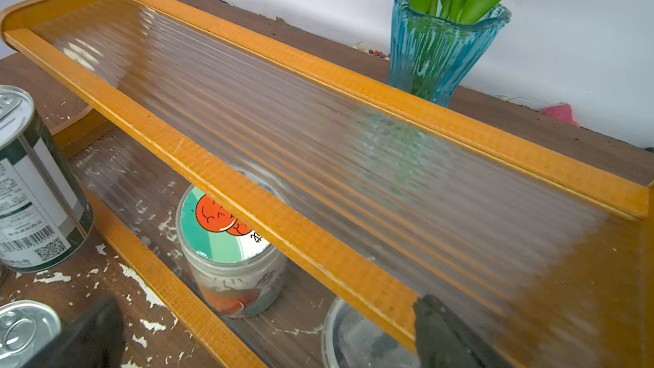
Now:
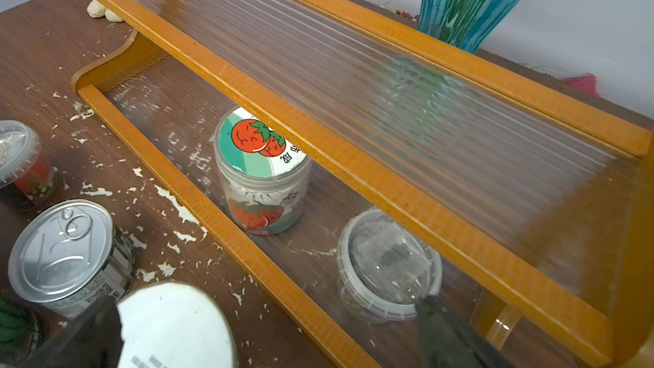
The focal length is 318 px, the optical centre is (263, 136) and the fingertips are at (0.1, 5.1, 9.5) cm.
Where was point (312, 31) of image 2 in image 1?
[280, 90]
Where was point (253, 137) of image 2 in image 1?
[220, 213]
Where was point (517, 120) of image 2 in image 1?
[500, 180]
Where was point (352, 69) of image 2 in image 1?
[322, 132]
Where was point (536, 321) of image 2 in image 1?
out of view
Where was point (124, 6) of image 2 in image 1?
[75, 78]
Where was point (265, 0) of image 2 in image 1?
[229, 59]
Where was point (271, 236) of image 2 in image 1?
[249, 318]
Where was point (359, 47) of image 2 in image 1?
[329, 105]
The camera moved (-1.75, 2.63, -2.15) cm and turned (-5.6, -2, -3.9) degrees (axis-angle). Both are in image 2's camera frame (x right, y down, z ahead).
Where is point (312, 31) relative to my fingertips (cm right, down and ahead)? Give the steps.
In image 1: (280, 90)
Lens distortion: small, but non-square pixels can throw off triangulation
Estimated depth ≈ 25.8 cm
Right of the camera ≈ 4.0 cm
Down from the camera ≈ -7.9 cm
From the fingertips = (right, down, depth) − fingertips = (4.0, -7.9, 25.8) − (0.1, 5.1, 9.5) = (3.9, -13.0, 16.3) cm
If I closed now, would that point be between the fingertips? no
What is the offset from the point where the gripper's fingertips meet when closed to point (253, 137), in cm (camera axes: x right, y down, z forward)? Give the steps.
In image 1: (220, 213)
Lens distortion: small, but non-square pixels can throw off triangulation
Estimated depth ≈ 25.7 cm
Right of the camera = (x − centre x) × depth / focal length = (253 − 263) × 25.7 / 318 = -0.8 cm
Down from the camera = (y − centre y) × depth / focal length = (137 − 136) × 25.7 / 318 = 0.1 cm
From the fingertips = (right, down, depth) − fingertips = (-0.8, 0.1, 25.7) − (0.1, 5.1, 9.5) = (-0.9, -5.0, 16.2) cm
If I closed now, would that point be between the fingertips? no
